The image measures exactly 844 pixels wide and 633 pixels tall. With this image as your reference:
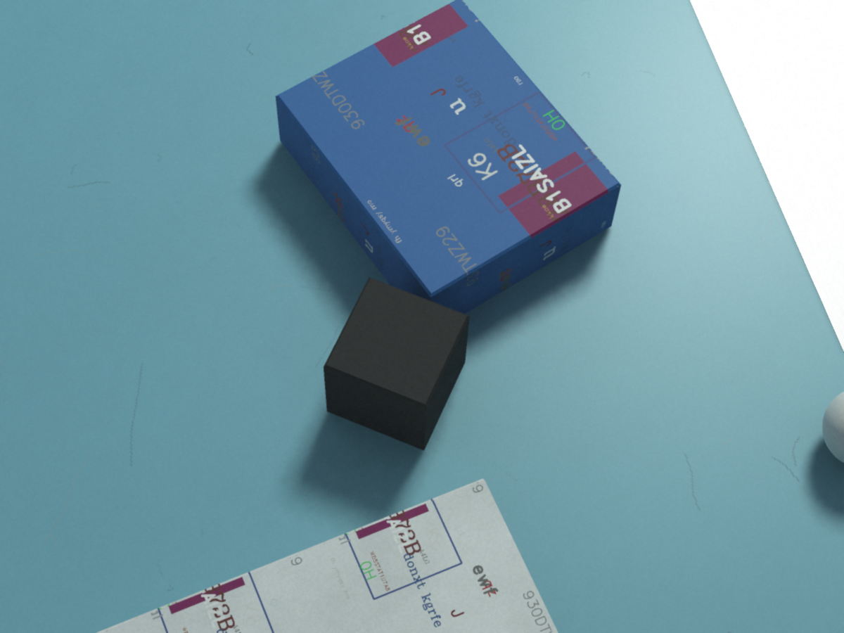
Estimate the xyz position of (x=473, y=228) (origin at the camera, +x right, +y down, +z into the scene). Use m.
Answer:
(0.017, -0.028, 0.527)

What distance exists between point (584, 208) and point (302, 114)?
0.099m

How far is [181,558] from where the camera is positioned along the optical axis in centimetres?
50.2

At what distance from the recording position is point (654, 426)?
526 millimetres

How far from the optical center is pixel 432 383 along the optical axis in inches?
19.45

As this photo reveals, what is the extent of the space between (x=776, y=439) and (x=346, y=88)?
184 millimetres

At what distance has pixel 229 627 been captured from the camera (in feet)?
1.581

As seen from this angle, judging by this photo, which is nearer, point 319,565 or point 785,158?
point 319,565

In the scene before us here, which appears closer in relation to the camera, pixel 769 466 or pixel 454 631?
pixel 454 631

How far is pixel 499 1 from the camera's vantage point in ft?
1.985

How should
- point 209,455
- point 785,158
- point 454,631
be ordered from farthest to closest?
1. point 785,158
2. point 209,455
3. point 454,631

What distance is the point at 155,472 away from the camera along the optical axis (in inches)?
20.30

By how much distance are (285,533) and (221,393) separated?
5.3 centimetres

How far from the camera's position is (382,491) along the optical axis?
51.4 centimetres

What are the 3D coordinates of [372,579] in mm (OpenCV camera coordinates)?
(-15, 79, 490)

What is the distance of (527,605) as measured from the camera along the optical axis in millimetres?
487

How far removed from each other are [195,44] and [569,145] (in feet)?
0.481
